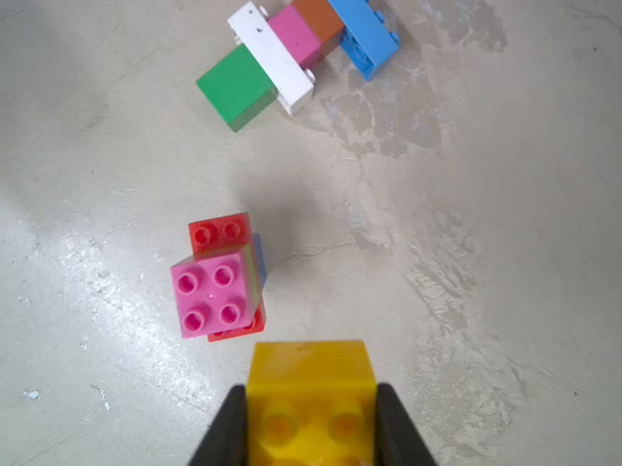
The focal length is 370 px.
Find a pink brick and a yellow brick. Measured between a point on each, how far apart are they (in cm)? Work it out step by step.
Pink brick: at (213, 278), depth ≈ 16.5 cm
Yellow brick: at (310, 381), depth ≈ 8.2 cm
Gap in the image plane ≈ 4.5 cm
Depth gap = 16.5 − 8.2 = 8.3 cm
Total distance = √(gap in the image plane² + depth gap²) = √(4.5² + 8.3²) = 9.4 cm
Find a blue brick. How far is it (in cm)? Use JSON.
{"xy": [371, 44], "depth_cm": 23.8}
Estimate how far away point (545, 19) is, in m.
0.283
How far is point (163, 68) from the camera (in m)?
0.262
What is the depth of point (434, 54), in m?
0.274
